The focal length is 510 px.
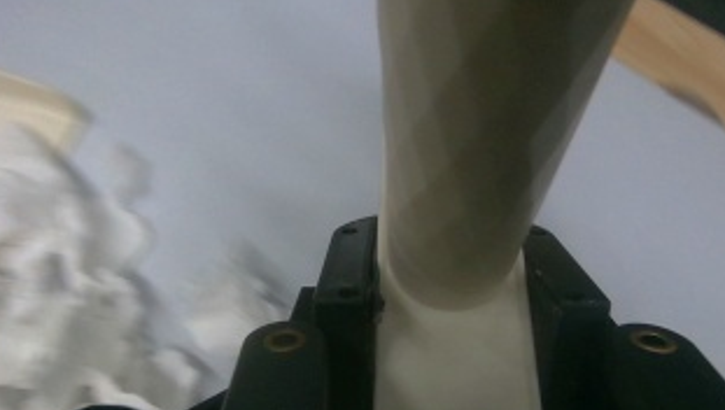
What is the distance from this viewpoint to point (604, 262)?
0.676 ft

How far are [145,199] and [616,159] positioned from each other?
0.206 m

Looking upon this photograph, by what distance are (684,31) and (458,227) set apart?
32.8 centimetres

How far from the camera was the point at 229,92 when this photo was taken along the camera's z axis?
0.234 meters

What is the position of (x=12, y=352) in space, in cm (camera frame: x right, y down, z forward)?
(-11.6, 5.0, 17.1)

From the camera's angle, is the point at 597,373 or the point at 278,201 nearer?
the point at 597,373

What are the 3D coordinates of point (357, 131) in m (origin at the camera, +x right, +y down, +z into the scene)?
(-0.002, -0.033, 0.229)

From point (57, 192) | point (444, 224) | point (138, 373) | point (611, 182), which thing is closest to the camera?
point (444, 224)

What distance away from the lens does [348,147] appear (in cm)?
22.4

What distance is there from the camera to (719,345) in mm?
191

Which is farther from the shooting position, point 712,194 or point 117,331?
point 712,194

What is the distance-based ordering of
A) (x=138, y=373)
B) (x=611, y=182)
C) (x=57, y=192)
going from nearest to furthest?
(x=138, y=373) < (x=57, y=192) < (x=611, y=182)

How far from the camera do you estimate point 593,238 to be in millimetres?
211

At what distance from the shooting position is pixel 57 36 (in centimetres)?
24.2

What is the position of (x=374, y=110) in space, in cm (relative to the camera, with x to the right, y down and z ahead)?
(0.6, -4.3, 23.6)

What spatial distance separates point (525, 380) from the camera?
7.5 cm

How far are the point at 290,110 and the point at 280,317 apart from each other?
9.6 cm

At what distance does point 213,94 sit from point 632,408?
0.214m

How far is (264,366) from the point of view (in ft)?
0.220

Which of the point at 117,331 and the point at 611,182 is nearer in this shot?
the point at 117,331

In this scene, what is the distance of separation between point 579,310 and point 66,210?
0.188 m

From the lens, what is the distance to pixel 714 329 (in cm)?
19.5

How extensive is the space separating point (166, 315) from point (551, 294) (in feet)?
0.471
